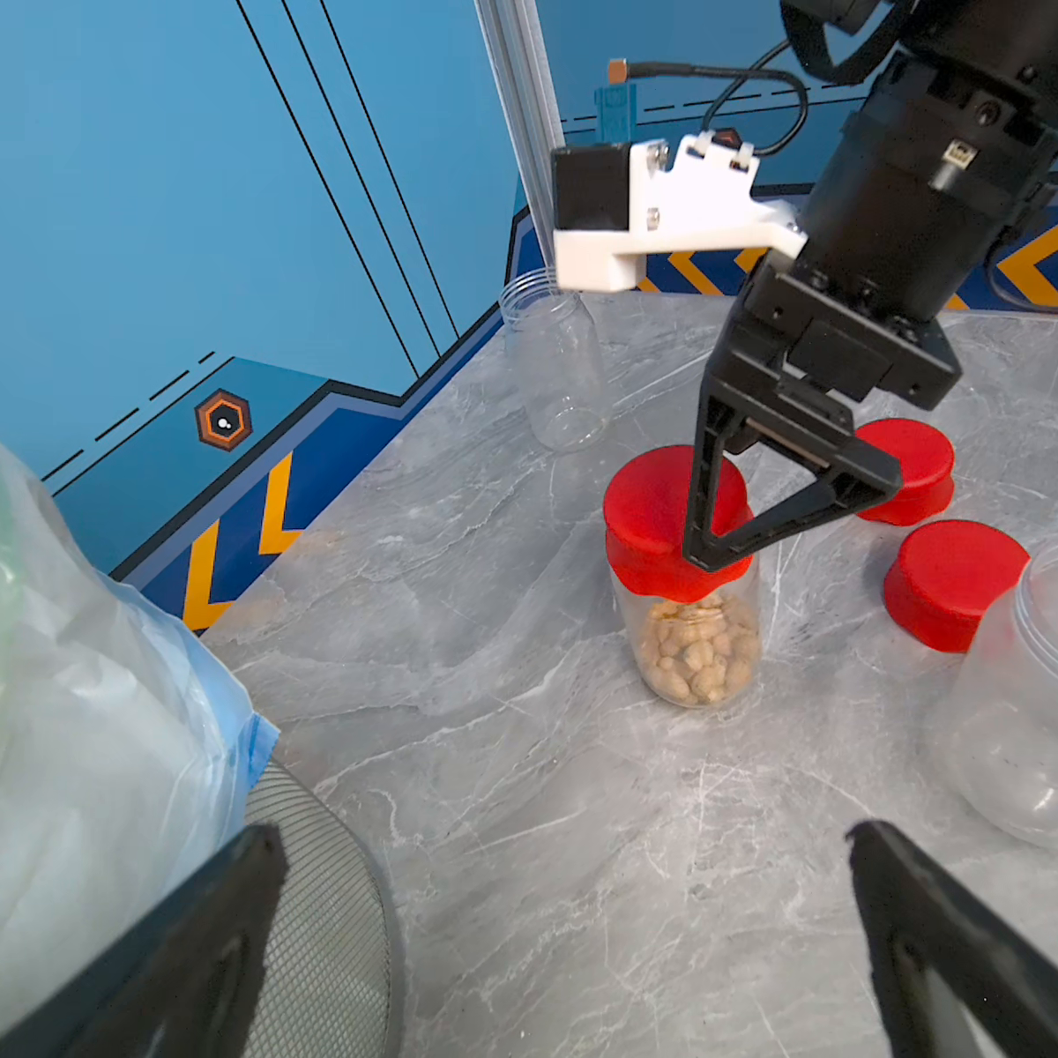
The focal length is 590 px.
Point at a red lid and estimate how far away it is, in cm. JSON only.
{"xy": [962, 563], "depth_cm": 32.6}
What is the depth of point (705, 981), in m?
0.260
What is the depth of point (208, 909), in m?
0.075
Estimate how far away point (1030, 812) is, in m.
0.264
